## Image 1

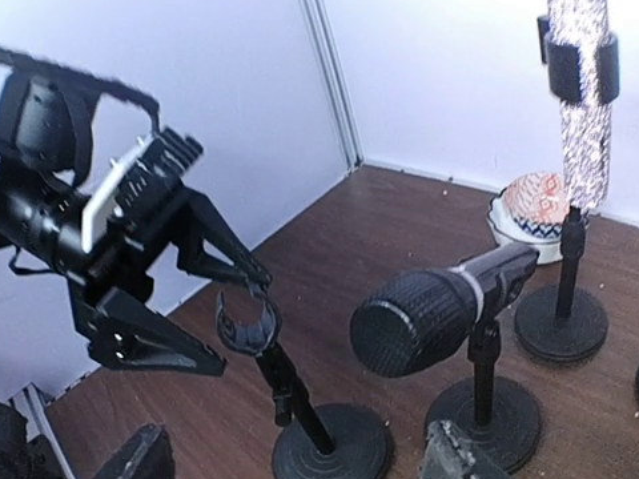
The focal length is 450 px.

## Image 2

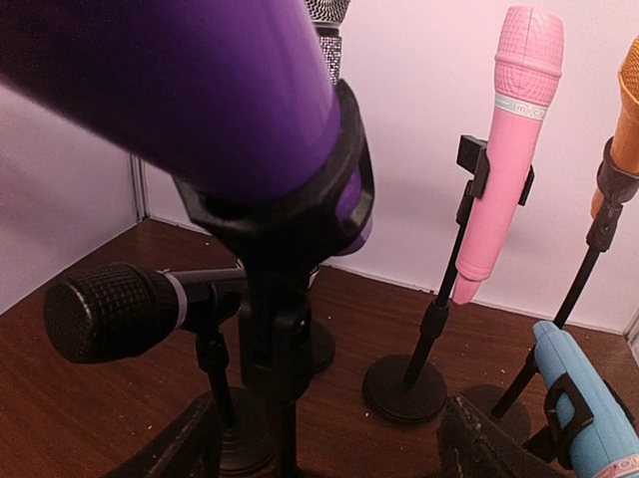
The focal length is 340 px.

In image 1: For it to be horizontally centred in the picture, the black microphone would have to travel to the left.
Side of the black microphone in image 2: left.
